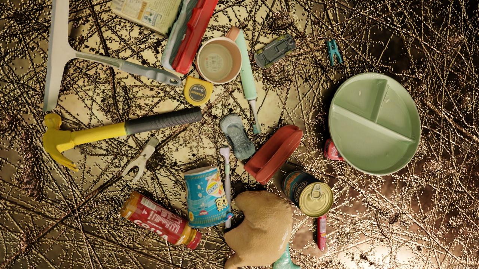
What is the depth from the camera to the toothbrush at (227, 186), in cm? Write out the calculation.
Edge pixels: (224, 146), (226, 228)
True size across the line of sight ~ 18.1 cm
Size in the image = sqrt((226 - 224)**2 + (228 - 146)**2) = 82 px
Focal length ~ 340 px
Depth = focal length * true size / size in the image = 340 * 18.1 / 82 = 75.0 cm
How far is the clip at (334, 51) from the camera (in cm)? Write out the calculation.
Edge pixels: (332, 39), (339, 63)
True size across the line of sight ~ 5.5 cm
Size in the image = sqrt((339 - 332)**2 + (63 - 39)**2) = 25 px
Depth = focal length * true size / size in the image = 340 * 5.5 / 25 = 74.8 cm
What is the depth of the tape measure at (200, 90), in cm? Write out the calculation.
Edge pixels: (184, 88), (210, 96)
True size across the line of sight ~ 5.8 cm
Size in the image = sqrt((210 - 184)**2 + (96 - 88)**2) = 27 px
Depth = focal length * true size / size in the image = 340 * 5.8 / 27 = 73.0 cm
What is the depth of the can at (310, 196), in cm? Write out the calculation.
Edge pixels: (287, 173), (328, 211)
True size across the line of sight ~ 12.0 cm
Size in the image = sqrt((328 - 287)**2 + (211 - 173)**2) = 56 px
Depth = focal length * true size / size in the image = 340 * 12.0 / 56 = 72.9 cm
